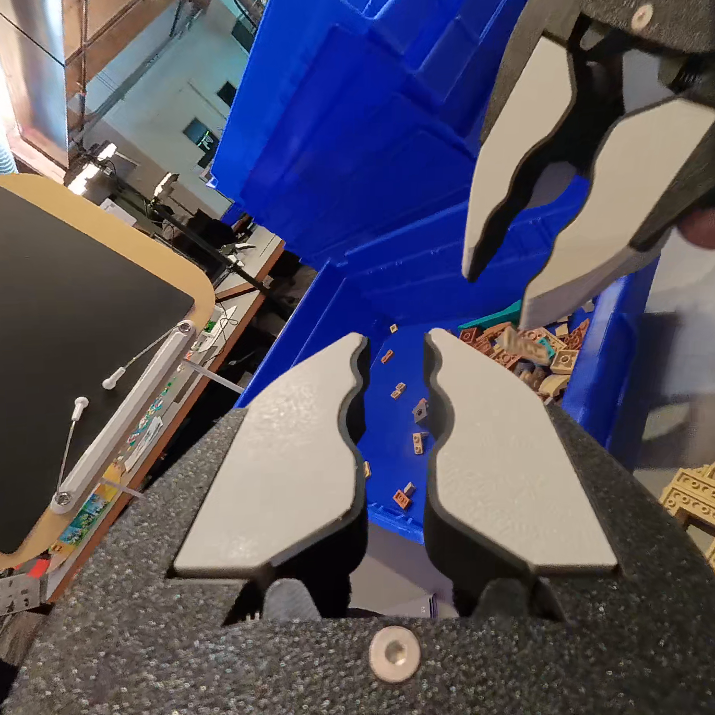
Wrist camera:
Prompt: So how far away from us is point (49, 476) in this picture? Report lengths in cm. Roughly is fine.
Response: Close to 42 cm.

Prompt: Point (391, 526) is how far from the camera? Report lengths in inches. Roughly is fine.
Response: 8 in.

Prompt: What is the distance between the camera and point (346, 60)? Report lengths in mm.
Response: The depth is 271 mm.

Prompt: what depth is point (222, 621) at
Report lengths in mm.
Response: About 58 mm.

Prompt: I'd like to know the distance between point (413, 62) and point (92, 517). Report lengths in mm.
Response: It's about 1696 mm.

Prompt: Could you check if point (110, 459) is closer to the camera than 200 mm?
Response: no

